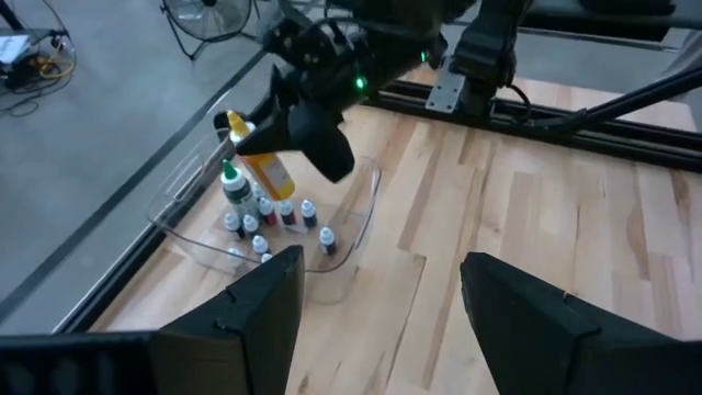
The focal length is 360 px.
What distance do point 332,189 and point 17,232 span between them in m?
1.868

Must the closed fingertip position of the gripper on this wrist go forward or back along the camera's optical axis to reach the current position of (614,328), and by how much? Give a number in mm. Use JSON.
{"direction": "back", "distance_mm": 49}

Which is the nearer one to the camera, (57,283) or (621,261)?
(621,261)

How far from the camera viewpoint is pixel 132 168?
6.137 feet

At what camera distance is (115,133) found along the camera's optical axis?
2.056m

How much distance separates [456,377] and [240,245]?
0.321m

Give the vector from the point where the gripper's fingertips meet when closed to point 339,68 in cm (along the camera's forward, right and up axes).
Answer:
(19.3, -2.3, 13.2)

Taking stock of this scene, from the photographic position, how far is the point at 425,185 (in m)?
0.549

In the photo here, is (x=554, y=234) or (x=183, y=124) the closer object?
(x=554, y=234)

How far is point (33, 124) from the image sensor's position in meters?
2.133

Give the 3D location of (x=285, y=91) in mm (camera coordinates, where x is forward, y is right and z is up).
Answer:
(331, -64, 102)

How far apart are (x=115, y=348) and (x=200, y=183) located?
1.862 ft

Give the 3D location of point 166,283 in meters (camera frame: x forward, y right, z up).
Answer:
(0.466, -0.248, -0.110)

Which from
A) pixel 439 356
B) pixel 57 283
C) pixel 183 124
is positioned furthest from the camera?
pixel 183 124

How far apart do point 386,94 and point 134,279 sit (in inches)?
20.51

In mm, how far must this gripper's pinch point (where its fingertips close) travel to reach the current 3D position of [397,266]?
366

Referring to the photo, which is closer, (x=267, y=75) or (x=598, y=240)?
(x=598, y=240)

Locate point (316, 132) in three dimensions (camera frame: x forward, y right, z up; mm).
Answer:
(266, -28, 51)

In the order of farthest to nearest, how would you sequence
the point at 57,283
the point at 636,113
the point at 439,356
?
the point at 57,283 → the point at 636,113 → the point at 439,356

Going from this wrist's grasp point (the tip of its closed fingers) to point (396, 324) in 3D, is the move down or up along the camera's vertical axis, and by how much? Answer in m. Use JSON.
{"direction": "down", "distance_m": 0.127}

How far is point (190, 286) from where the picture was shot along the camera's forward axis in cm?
46.2

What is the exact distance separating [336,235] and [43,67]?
3.172m

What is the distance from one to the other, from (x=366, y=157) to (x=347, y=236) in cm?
15.7

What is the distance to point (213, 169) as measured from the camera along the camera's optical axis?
57.6cm

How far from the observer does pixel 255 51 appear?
8.459 feet

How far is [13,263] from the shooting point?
1.513 meters

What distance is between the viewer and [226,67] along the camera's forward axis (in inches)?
97.06
